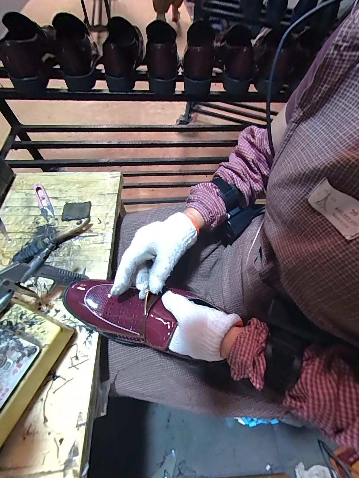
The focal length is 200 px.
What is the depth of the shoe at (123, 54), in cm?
56.4
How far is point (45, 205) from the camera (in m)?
0.438
